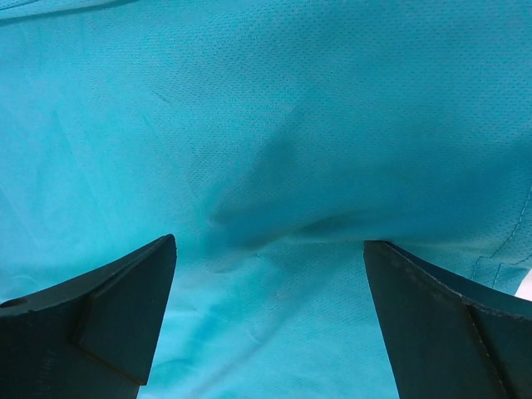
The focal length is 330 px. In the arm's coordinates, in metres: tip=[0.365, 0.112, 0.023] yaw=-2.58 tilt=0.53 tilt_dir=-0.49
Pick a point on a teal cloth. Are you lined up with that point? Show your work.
Teal cloth: at (279, 133)
Where the gripper would land: (276, 231)
Offset right in the image ≈ 0.002 m
Offset up in the image ≈ 0.048 m
Image right, in the arm's axes = (cos(yaw), sin(yaw)) = (cos(-2.58), sin(-2.58)) = (-0.846, -0.533)
Image up, in the arm's axes = (-sin(yaw), cos(yaw)) = (0.533, -0.846)
Move = offset right × image right + offset up × image up = 0.002 × (-0.846, -0.533) + 0.048 × (0.533, -0.846) = (0.024, -0.042) m
Goal = tip + move = (0.365, 0.112) + (0.024, -0.042) = (0.389, 0.070) m
Distance to move = √(0.024² + (-0.042)²) = 0.048 m
Lined up (within 0.02 m)? 0.048 ≥ 0.02, so no
